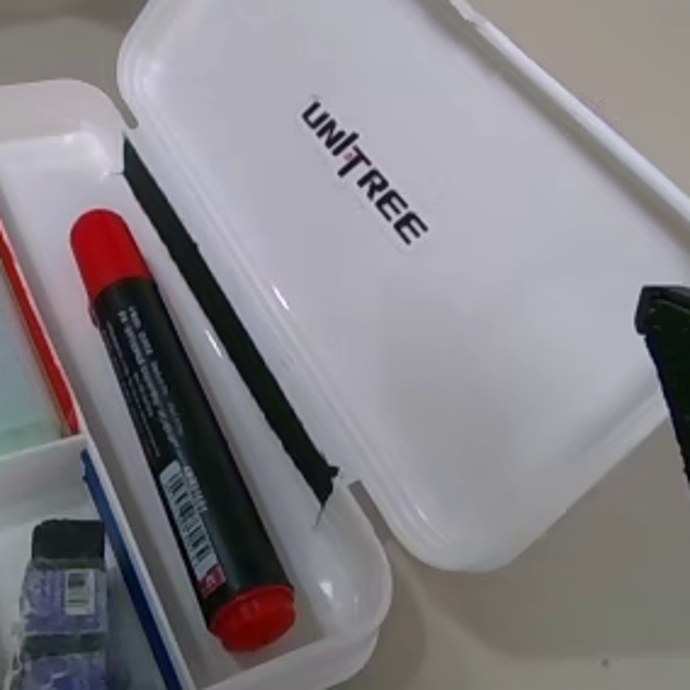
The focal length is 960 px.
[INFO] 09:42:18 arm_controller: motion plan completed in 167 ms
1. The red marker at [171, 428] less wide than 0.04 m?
Yes.
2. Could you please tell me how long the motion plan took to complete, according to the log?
167 ms
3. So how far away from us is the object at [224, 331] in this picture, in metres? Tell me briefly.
Depth: 0.25 m.
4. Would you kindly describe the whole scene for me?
An open white plastic case with the word "UNITREE" inside its lid rests on a pale surface. A black marker with red ends lies in one compartment, and small purple and black items with a barcode sit in another. A dark object, probably part of the gripper, is visible at the right edge.
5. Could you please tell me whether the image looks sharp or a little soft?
A little soft
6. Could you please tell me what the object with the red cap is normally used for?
It is normally used for writing or drawing bold marks.
